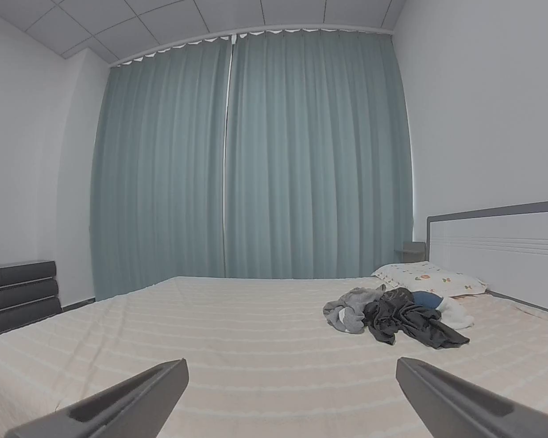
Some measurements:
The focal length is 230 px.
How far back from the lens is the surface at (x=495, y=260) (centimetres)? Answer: Its depth is about 82.8 cm.
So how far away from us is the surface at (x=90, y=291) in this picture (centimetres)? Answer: About 211.8 cm from the camera.
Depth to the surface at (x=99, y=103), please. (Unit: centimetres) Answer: I'd estimate 227.2 cm.
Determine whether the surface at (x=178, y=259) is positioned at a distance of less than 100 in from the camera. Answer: Yep
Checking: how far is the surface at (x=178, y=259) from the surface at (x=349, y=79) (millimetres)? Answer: Best guess: 2367 mm.
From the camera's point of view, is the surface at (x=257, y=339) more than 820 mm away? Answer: Nope
